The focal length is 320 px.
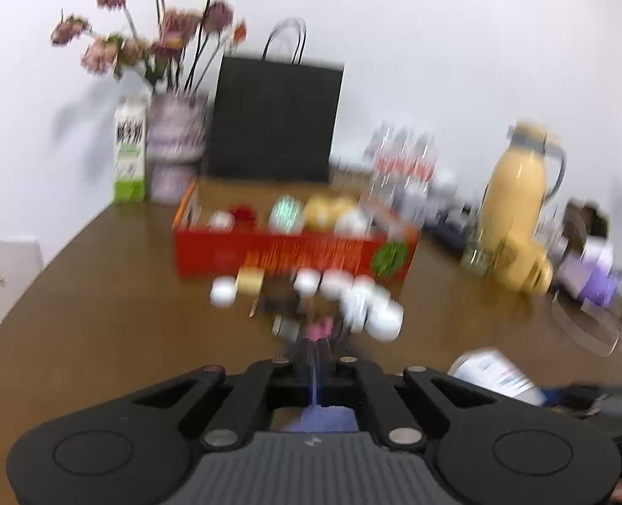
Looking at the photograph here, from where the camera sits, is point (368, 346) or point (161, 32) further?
point (161, 32)

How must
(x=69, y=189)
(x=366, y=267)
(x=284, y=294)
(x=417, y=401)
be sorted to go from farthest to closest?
1. (x=69, y=189)
2. (x=366, y=267)
3. (x=284, y=294)
4. (x=417, y=401)

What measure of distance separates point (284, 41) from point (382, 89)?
0.880 feet

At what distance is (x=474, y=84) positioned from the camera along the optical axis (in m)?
0.717

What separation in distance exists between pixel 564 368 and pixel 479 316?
0.517ft

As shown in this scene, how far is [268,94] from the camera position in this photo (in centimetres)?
57.8

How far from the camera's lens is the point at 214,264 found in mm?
378

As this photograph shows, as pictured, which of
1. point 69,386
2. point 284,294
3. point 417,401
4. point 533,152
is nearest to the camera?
point 417,401

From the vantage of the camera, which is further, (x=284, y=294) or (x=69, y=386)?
(x=284, y=294)

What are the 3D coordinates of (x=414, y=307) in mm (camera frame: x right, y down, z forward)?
(137, 72, 396)

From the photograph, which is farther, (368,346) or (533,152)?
(533,152)

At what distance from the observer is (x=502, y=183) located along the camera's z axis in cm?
58.0

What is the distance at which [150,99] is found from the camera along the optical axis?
0.551 meters

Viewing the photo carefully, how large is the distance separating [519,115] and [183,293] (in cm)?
104.4

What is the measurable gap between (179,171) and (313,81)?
13.18 inches

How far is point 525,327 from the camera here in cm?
38.8

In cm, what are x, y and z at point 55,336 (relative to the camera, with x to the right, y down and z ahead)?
(-26.9, 8.4, 24.0)

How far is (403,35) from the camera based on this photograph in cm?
63.8

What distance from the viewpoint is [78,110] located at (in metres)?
0.580

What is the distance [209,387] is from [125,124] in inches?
26.51

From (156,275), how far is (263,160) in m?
0.357

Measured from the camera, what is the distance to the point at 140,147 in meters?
0.584

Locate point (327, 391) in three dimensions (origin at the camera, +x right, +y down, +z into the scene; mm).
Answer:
(5, 43, 91)
